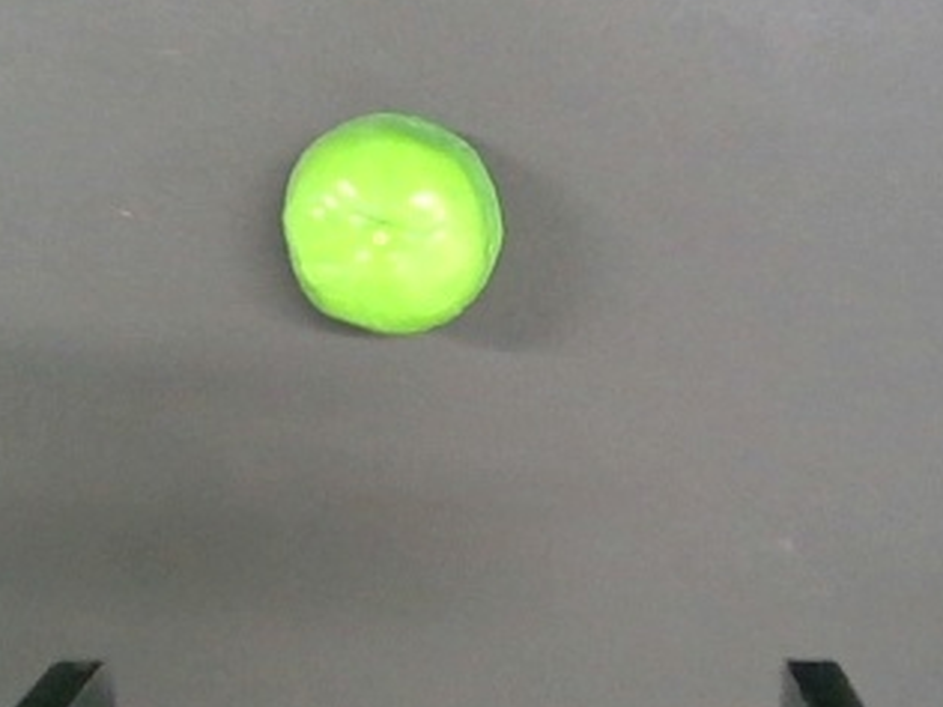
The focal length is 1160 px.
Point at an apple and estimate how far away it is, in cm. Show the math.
Pixel: (392, 222)
Edge pixels: (392, 114), (392, 335)
Apparent span = 335 − 114 = 221 px
Actual span ≈ 7.3 cm
Distance = focal length × actual span / apparent span = 1160 × 7.3 / 221 = 38.3 cm
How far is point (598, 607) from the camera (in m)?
0.464
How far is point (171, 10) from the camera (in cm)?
42.7
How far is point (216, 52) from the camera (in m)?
0.430
